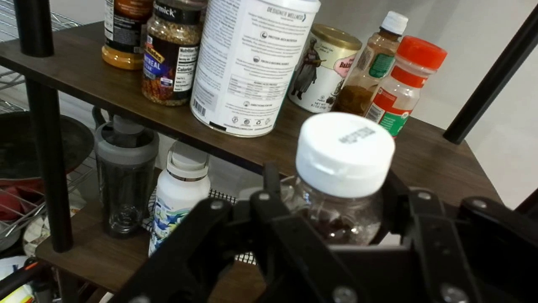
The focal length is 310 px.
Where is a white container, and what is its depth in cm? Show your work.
Pixel: (254, 63)
Edges: (199, 51), (293, 71)
Span in pixels = √((293 − 199)² + (71 − 51)²) = 96 px
Physical span ≈ 9.3 cm
Distance = focal length × physical span ÷ span in pixels = 310 × 9.3 ÷ 96 = 30.0 cm
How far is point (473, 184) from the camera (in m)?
0.402
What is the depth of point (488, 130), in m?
0.615
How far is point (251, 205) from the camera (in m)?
0.122
